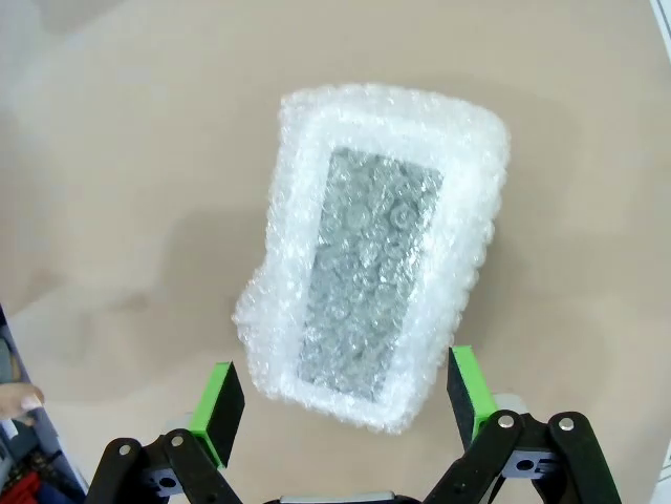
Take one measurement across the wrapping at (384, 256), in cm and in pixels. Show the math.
Actual span ≈ 8.7 cm
Edge pixels: (266, 230), (477, 278)
Span in the image = sqrt((477 - 266)^2 + (278 - 230)^2) = 216 px
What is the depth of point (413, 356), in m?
0.154
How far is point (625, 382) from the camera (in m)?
0.199
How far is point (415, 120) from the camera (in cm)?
12.4
